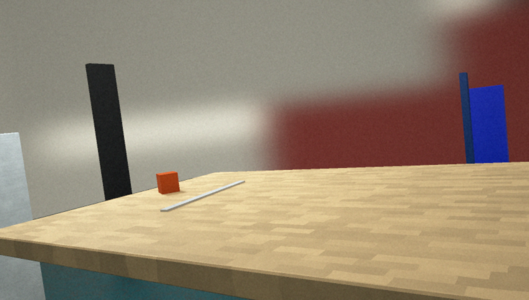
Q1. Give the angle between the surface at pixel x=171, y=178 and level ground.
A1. About 90°.

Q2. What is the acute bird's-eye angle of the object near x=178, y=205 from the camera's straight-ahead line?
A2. About 27°.

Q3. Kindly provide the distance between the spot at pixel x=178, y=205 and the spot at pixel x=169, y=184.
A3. About 7 inches.

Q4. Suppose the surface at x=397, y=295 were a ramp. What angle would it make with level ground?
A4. About 90°.

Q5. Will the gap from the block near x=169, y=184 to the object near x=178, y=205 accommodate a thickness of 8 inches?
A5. No.

